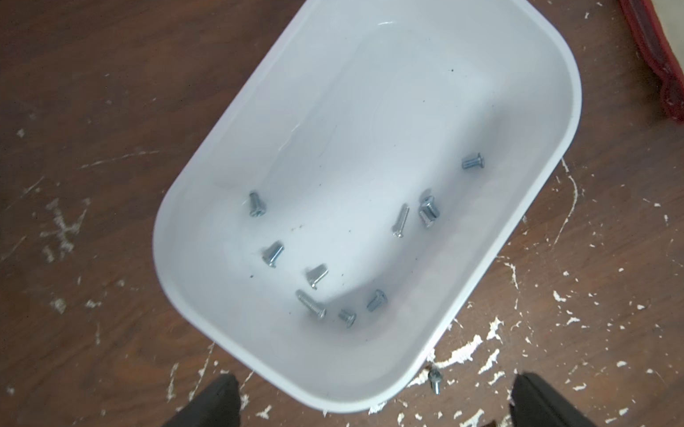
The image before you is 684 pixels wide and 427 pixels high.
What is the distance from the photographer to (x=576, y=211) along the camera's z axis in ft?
0.73

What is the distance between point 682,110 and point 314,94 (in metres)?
0.29

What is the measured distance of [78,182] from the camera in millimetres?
234

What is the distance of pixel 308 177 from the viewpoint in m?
0.23

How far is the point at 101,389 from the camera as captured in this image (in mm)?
232

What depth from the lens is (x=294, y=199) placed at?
227mm

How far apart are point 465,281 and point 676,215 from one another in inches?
8.71

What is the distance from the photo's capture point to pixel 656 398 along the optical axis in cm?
22.1

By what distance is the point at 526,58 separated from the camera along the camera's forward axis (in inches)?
6.85

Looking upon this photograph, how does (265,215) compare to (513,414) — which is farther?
(265,215)

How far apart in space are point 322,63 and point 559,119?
0.16 meters

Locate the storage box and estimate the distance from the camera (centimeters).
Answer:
(574, 96), 15.9 centimeters

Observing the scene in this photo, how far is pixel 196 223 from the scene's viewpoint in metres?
0.20

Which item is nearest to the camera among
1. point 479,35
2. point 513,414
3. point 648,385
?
point 513,414

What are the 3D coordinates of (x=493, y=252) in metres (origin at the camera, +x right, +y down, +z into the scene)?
(0.087, 0.021, 0.162)

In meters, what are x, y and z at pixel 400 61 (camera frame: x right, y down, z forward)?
(0.046, -0.108, 0.225)

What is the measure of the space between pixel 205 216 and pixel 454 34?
0.680 feet

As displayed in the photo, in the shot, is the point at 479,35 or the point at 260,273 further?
the point at 260,273
